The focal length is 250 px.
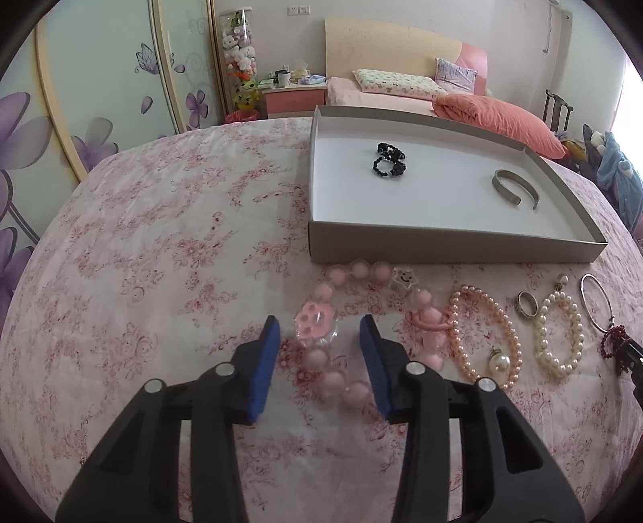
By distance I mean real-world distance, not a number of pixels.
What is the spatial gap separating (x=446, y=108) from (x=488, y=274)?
1418mm

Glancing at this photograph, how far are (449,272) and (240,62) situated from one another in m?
2.012

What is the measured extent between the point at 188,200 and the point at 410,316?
201 mm

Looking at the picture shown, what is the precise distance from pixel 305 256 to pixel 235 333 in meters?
0.064

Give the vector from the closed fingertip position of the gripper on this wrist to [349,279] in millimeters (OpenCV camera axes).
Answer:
(17, -25, 16)

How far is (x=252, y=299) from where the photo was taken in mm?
138

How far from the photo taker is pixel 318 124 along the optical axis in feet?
0.842

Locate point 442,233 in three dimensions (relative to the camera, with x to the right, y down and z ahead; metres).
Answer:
(0.068, -0.016, 0.126)

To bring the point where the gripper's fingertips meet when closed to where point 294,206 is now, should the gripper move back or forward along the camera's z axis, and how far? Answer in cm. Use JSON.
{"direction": "forward", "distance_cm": 5.6}

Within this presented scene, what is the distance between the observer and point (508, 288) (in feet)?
0.455

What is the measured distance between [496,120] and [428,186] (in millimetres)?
1090

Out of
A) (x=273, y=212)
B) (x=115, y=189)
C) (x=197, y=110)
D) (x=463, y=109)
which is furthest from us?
(x=197, y=110)

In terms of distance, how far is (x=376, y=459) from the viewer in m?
0.085

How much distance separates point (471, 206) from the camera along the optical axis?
0.621 feet

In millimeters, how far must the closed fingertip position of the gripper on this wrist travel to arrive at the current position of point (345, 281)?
32

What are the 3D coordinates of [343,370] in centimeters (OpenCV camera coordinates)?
(1.1, 5.3, 11.3)

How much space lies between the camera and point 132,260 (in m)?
0.155

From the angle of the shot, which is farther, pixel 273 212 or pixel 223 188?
pixel 223 188

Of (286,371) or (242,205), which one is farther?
(242,205)

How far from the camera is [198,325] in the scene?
0.127 meters

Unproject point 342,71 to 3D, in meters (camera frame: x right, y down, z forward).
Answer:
(0.172, -1.520, 1.532)

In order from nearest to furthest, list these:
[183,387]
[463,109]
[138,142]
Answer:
1. [183,387]
2. [138,142]
3. [463,109]

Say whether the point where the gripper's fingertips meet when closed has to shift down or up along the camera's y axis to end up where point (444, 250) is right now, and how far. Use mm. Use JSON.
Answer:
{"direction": "up", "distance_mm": 42}

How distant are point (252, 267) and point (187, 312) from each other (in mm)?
51

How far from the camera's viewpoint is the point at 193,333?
12.3 centimetres

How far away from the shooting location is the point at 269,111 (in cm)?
157.1

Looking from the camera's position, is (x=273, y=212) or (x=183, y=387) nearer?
(x=183, y=387)
